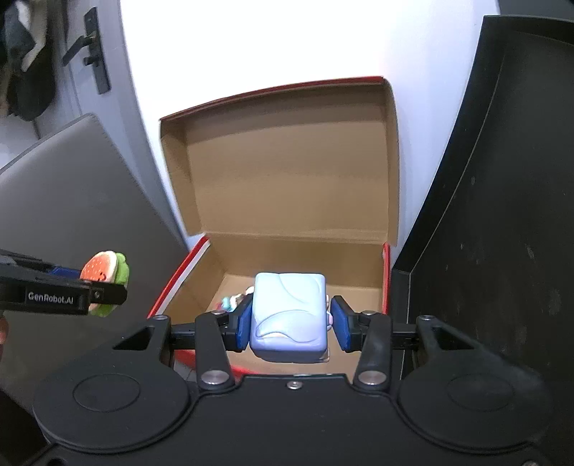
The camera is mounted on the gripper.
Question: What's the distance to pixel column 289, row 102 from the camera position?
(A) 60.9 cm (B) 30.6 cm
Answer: B

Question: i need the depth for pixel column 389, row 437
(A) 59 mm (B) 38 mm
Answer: B

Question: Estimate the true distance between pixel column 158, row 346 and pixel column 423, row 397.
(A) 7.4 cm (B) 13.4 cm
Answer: A

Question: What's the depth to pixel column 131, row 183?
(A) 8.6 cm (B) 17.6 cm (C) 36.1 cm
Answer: C

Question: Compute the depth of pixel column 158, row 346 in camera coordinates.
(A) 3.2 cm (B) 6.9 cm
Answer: B

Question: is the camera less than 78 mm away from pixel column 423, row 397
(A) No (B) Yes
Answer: B

